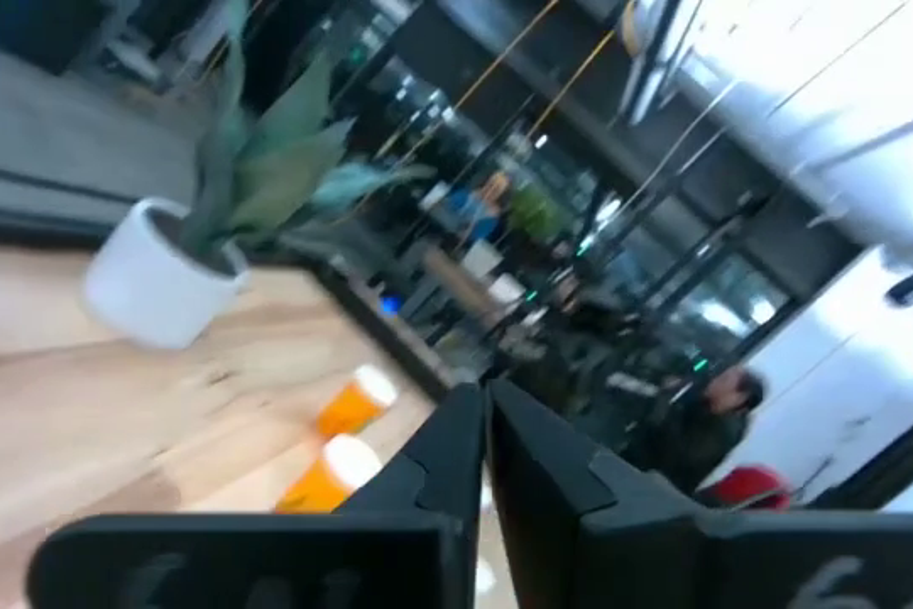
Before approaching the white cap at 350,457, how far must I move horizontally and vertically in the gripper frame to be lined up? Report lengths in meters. left: 0.065 meters, down: 0.166 meters
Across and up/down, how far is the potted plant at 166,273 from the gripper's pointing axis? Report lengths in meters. left: 0.199 meters, down: 0.053 meters
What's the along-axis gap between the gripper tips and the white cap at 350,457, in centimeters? 21.9 centimeters
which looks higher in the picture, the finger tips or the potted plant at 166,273 the potted plant at 166,273
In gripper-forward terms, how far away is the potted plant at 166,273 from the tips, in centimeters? 27.8 centimeters
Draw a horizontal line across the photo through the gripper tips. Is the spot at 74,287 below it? no
